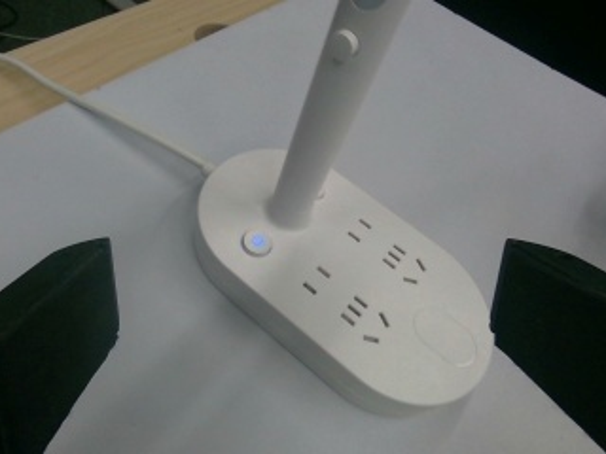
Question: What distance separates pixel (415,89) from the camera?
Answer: 385mm.

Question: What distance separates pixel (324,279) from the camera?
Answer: 215mm.

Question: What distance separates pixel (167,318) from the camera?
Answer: 211mm.

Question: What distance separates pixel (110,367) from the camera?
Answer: 191mm.

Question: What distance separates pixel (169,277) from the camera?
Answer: 223mm.

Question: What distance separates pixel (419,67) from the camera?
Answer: 406mm.

